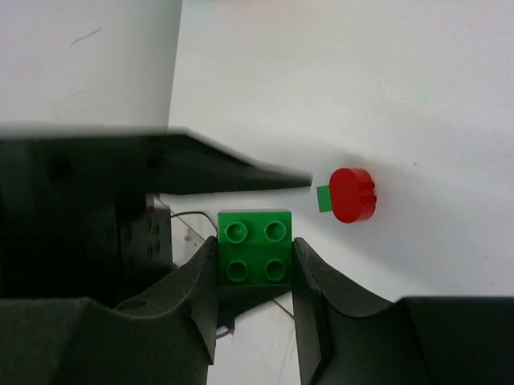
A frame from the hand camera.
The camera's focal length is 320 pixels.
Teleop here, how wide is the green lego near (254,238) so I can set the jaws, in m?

0.030 meters

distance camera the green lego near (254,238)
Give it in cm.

13.1 centimeters

